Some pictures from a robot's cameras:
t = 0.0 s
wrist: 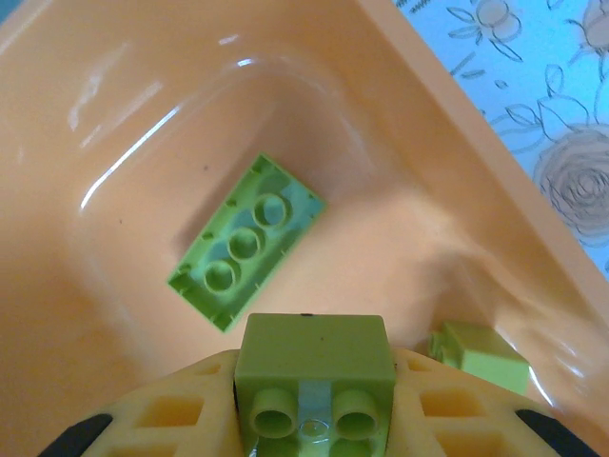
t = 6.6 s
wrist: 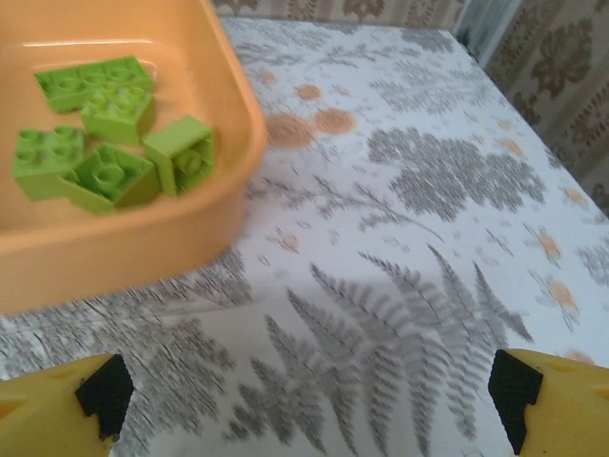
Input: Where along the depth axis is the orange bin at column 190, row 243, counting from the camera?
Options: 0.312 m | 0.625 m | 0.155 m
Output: 0.155 m
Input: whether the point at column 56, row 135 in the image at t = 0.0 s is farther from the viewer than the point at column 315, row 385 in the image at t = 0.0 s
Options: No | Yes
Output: Yes
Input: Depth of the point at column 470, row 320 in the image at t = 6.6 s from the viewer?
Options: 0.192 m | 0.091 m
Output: 0.192 m
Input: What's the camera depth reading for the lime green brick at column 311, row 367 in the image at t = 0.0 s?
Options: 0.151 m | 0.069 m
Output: 0.069 m
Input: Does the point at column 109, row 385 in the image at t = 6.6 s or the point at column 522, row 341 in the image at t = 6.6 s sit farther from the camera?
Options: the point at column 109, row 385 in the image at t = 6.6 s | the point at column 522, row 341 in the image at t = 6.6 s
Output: the point at column 522, row 341 in the image at t = 6.6 s
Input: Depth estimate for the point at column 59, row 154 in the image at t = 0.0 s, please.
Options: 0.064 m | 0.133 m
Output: 0.133 m
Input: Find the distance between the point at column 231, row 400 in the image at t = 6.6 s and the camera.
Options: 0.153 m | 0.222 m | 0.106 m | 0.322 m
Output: 0.153 m
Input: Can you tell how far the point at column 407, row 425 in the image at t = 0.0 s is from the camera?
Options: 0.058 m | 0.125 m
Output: 0.058 m
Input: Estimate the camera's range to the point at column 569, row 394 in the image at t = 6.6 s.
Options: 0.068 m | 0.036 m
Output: 0.068 m
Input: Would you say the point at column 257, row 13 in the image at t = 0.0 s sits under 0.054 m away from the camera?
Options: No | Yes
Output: No
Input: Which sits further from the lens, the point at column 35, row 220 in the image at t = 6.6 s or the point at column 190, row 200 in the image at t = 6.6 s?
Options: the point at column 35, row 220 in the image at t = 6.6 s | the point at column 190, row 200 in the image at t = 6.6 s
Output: the point at column 35, row 220 in the image at t = 6.6 s
